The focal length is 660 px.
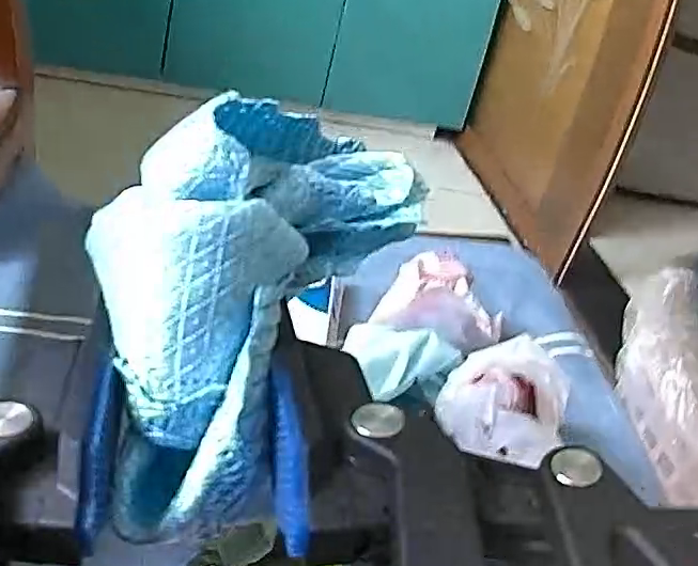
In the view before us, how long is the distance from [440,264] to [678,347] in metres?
0.173

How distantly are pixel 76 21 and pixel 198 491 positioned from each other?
1.579 m

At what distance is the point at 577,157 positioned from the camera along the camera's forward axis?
4.339ft

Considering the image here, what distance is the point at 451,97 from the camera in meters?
1.747

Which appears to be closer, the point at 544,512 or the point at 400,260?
the point at 544,512

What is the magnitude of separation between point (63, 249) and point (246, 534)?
0.238 m

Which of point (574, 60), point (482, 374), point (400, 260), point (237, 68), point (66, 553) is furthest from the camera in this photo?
point (237, 68)

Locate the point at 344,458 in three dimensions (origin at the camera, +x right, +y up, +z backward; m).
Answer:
(0.000, -0.023, -0.085)

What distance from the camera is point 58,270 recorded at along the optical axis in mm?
380

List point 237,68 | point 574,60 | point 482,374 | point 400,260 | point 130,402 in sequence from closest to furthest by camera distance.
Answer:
point 130,402 → point 482,374 → point 400,260 → point 574,60 → point 237,68

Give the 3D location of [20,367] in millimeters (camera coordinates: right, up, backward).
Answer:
(-168, -51, -315)

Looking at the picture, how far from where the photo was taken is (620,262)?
1560 mm

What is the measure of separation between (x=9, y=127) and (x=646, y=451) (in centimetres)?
44.0

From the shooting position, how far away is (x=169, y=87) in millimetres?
1553

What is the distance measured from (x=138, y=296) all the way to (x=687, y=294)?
480 millimetres

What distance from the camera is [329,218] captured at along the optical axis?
0.129 metres

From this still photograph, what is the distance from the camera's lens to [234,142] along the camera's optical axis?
0.347 ft

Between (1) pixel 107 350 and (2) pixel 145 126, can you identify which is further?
(2) pixel 145 126

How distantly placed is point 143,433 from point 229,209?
0.120ft

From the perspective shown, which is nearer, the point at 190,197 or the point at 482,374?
the point at 190,197

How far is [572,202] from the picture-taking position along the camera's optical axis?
133.4 cm

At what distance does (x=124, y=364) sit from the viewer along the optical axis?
0.093m

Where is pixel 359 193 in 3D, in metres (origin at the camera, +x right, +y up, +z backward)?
(0.002, 0.018, -0.132)
